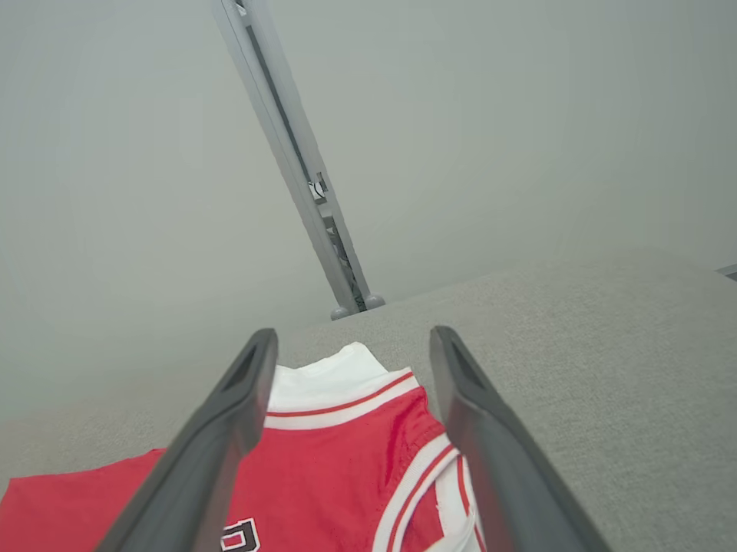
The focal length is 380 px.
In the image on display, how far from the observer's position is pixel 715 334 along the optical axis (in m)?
0.29

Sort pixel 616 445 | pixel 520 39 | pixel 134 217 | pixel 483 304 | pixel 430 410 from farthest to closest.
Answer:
pixel 134 217 > pixel 520 39 > pixel 483 304 > pixel 430 410 > pixel 616 445

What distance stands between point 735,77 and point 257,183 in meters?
0.82

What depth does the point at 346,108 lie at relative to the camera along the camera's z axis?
0.63 metres

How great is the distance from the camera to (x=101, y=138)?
61.9 cm

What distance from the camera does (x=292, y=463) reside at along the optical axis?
27.0cm

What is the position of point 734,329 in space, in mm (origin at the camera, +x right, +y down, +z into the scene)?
(271, 40, 285)

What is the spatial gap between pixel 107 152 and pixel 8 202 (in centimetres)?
22.6

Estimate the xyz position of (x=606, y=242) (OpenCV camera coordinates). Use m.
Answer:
(0.452, -0.064, 0.740)

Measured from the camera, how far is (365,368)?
349 mm

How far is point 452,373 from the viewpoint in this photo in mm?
90

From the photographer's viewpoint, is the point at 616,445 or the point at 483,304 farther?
the point at 483,304

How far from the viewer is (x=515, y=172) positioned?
68.3cm

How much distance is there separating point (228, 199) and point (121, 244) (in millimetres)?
232

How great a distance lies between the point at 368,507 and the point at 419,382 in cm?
10.9

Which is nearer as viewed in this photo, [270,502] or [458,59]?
[270,502]

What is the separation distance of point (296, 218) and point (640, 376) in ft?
1.87

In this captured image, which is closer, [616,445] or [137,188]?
[616,445]

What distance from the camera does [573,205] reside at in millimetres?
710

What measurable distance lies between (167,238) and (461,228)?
0.56m

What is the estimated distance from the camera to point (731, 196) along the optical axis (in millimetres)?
712

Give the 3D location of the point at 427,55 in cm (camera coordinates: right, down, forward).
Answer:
(9.2, -34.7, 59.8)

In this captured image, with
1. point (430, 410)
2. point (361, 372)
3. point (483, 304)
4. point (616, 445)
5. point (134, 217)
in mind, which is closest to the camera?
point (616, 445)
